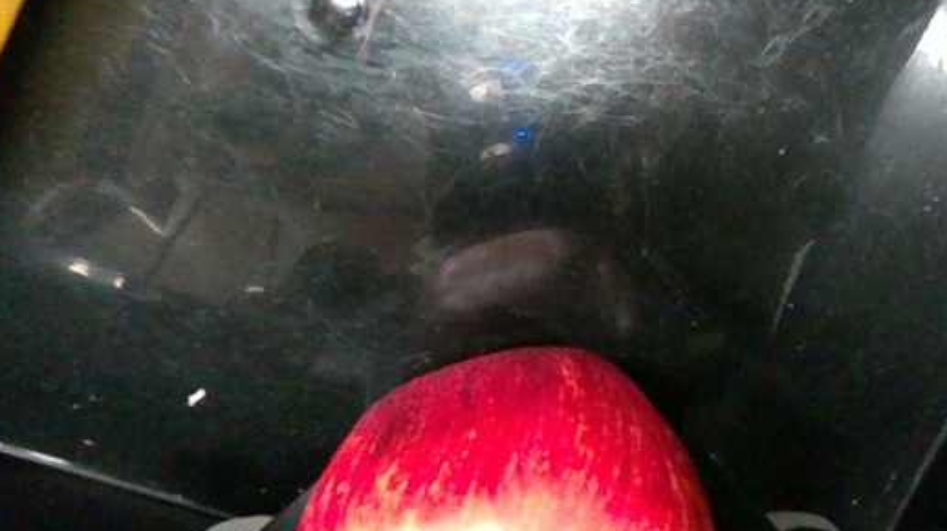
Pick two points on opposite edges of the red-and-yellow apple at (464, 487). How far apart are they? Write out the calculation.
True span ~ 5.3 cm
Edge pixels: (314, 487), (700, 487)
Span in the image = 700 - 314 = 386 px
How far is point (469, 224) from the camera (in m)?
0.142
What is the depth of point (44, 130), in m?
0.132
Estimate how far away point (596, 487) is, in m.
0.087
